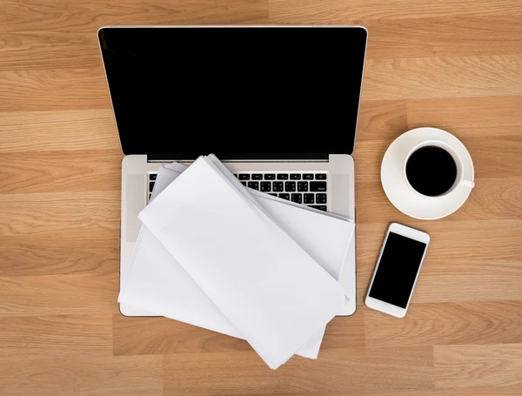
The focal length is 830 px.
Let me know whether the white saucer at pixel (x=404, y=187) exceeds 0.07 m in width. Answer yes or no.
yes

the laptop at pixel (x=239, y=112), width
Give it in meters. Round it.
0.4

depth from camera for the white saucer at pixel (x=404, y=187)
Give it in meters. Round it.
1.2

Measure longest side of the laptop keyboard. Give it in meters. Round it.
0.3

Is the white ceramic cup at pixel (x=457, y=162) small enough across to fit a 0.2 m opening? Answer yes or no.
yes

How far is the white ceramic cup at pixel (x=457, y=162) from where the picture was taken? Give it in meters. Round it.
1.2

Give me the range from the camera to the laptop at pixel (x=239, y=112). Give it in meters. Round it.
1.2

